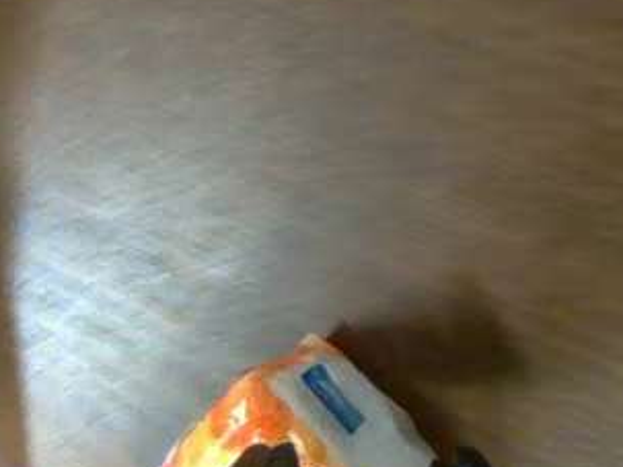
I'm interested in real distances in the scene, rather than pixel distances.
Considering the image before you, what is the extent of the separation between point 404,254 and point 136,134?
6.0 cm

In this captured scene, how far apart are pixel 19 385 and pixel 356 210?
0.352ft

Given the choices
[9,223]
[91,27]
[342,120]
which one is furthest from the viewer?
[9,223]

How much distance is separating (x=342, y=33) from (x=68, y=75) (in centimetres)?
6.3

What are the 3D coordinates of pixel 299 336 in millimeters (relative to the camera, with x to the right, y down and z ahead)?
(-2, 19, 124)

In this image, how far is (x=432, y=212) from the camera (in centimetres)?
10.6

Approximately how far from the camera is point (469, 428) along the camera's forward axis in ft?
0.362

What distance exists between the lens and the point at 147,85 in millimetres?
130

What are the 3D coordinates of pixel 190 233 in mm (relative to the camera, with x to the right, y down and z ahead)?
(-23, 0, 132)

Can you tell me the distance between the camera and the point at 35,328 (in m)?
0.162

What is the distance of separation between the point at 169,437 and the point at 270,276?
49 mm

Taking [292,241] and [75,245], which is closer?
[292,241]

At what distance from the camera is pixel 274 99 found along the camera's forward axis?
4.59 inches

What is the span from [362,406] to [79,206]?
0.078 metres

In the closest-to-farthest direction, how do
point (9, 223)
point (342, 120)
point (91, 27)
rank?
point (342, 120), point (91, 27), point (9, 223)

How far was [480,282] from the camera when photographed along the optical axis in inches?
4.11

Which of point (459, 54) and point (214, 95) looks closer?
point (459, 54)

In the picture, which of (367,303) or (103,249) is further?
(103,249)

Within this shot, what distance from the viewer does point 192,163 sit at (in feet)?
0.422

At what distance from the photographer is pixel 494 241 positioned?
4.01 inches

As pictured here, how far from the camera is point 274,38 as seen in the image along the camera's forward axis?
0.114m

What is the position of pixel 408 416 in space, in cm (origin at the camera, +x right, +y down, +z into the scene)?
(1.7, 3.1, 11.2)

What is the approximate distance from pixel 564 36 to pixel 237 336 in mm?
80
